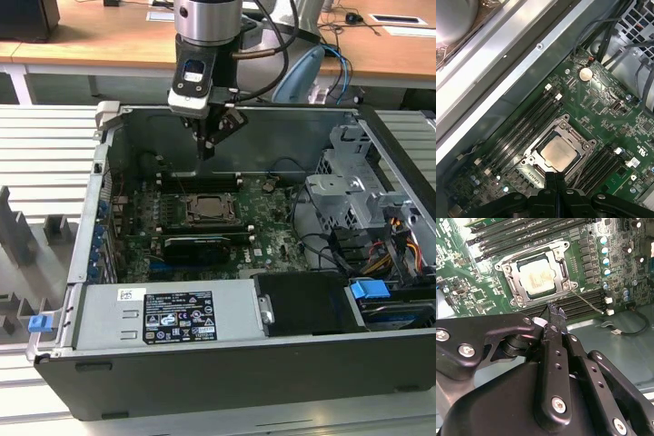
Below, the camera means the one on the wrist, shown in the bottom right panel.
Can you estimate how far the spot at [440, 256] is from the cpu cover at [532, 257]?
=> ~12.3 centimetres
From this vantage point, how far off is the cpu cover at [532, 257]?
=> 23.3 centimetres or so.
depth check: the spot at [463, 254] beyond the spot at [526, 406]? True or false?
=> True.
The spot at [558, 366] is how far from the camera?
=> Approximately 8.4 centimetres.
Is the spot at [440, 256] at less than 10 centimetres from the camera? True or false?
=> False.
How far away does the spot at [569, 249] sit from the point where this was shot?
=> Maybe 23.1 centimetres.
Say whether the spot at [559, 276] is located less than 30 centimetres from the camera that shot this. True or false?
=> True.
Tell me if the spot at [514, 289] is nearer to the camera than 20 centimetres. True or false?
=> False.
